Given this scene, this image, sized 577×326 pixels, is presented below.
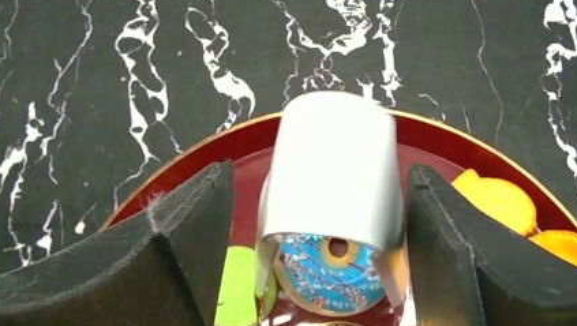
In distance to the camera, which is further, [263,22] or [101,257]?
[263,22]

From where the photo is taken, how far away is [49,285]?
77 mm

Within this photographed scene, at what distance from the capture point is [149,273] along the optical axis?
0.089 m

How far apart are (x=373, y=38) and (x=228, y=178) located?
0.836 ft

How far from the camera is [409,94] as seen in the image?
363mm

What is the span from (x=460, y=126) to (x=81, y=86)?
0.242 meters

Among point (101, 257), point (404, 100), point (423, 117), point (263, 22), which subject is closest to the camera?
point (101, 257)

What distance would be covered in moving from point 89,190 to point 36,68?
0.312ft

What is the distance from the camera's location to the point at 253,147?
1.163 ft

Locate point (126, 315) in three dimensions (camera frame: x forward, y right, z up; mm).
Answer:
(80, -20, -19)

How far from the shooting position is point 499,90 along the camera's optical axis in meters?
0.356

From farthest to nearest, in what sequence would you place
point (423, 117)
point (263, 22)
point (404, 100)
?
point (263, 22) > point (404, 100) > point (423, 117)

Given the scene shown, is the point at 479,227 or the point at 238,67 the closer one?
the point at 479,227

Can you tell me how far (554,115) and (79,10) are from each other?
1.050 ft

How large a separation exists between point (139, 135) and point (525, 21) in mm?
258

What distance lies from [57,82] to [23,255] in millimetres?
110

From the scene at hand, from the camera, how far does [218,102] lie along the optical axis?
14.80 inches

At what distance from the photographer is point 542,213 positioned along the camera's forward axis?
1.026 feet

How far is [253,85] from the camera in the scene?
37.7 centimetres

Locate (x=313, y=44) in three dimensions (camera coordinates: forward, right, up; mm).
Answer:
(381, 17, 78)

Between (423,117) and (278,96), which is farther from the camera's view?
(278,96)

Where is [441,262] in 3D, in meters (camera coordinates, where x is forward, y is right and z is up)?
(0.093, 0.024, -0.016)

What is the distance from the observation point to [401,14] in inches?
14.98
